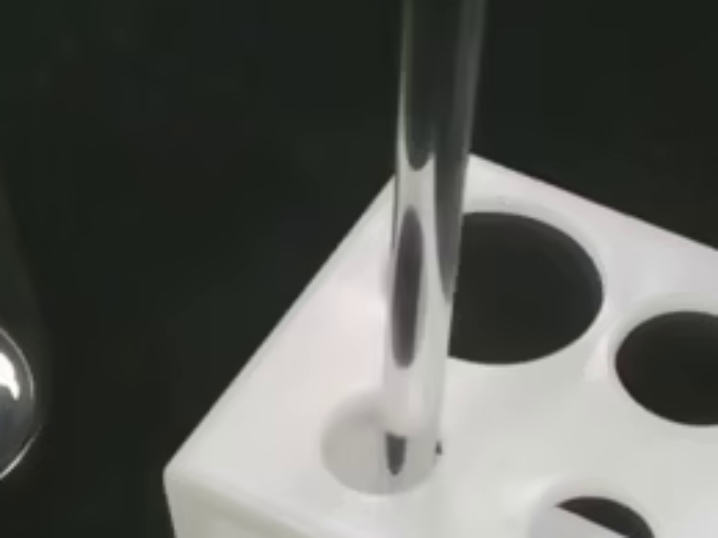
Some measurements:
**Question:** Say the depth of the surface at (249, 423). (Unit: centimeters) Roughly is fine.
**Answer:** roughly 22 centimeters

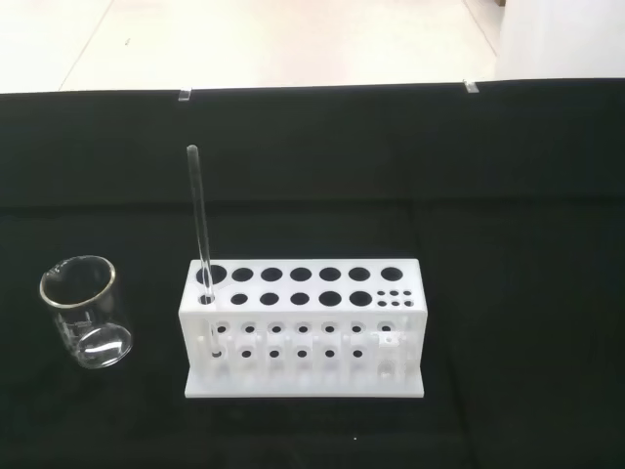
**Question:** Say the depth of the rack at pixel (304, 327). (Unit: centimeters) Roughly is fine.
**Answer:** roughly 56 centimeters

